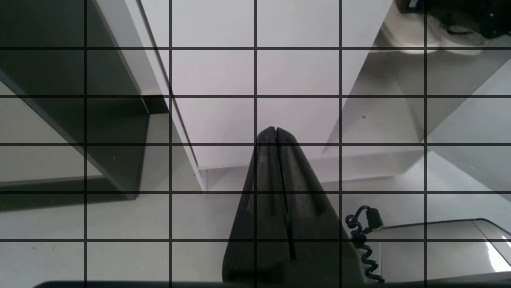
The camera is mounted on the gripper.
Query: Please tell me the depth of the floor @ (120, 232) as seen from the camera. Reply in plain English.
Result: I'd say 50.3 centimeters.
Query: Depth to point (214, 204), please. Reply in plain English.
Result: Somewhere near 53.7 centimeters.
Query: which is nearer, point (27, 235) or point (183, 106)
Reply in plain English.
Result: Point (183, 106), I think.
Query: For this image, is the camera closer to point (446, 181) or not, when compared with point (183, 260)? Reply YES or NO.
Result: NO
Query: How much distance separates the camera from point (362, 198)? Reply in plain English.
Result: It's roughly 55.2 centimeters from the lens.
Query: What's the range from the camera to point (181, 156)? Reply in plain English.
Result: Estimated at 59.2 centimeters.
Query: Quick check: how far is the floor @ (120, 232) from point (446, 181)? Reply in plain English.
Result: About 69.4 centimeters, straight-line.
